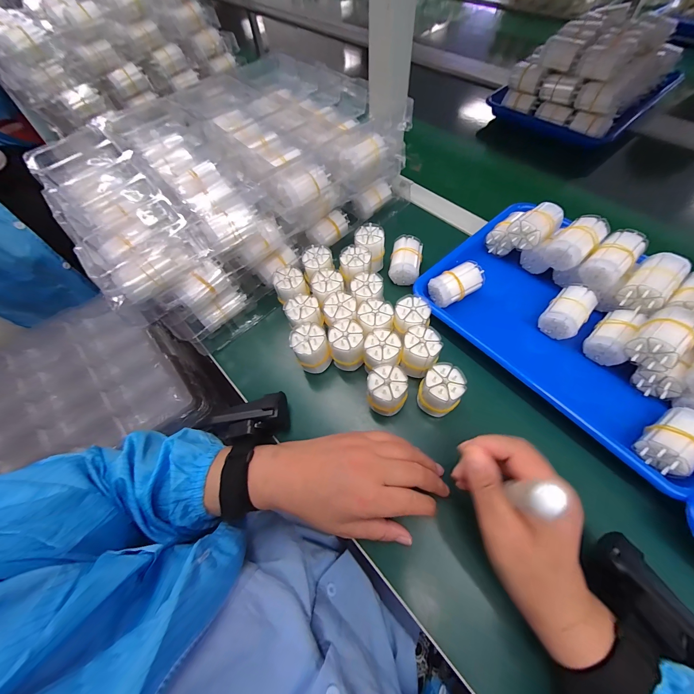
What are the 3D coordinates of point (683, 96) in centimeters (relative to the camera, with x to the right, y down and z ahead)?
(88.9, -66.3, 77.2)

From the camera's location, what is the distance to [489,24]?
0.995 m

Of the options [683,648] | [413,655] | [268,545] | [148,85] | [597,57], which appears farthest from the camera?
[148,85]

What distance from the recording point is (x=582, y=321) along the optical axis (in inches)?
12.72

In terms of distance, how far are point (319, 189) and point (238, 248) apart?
0.402 feet

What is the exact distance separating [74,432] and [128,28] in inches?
28.58

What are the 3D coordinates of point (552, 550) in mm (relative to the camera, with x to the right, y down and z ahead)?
(133, 132, 189)

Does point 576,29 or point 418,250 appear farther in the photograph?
point 576,29

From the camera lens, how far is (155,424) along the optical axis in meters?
0.466

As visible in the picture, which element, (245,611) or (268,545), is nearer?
(245,611)

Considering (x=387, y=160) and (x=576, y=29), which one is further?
(x=576, y=29)

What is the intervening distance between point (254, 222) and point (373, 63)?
271mm

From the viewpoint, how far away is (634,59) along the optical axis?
0.509 m

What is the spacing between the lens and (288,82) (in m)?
0.450

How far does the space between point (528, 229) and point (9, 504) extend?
1.743 ft

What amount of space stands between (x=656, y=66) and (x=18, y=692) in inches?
41.65

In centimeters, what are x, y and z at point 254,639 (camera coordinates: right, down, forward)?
(-6.3, 20.0, 20.0)

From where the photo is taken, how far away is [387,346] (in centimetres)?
30.3

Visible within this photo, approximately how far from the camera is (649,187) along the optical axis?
1807 millimetres

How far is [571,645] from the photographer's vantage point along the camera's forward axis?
18.8 centimetres

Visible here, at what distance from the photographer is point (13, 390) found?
1.571ft

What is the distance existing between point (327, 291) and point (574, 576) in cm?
31.3

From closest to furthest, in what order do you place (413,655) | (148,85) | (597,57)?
(413,655) → (597,57) → (148,85)
